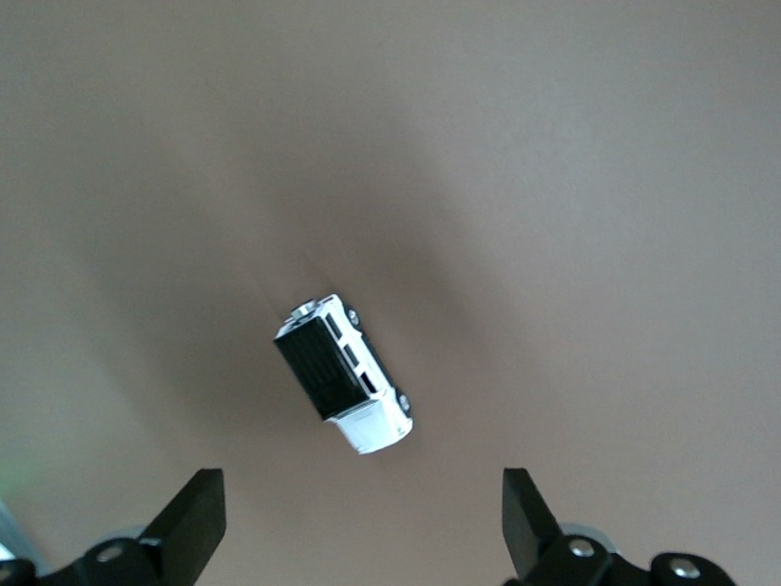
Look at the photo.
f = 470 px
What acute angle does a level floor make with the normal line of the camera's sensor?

73°

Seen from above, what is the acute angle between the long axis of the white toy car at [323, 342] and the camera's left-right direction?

59°

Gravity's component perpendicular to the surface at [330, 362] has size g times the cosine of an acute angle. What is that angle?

1°

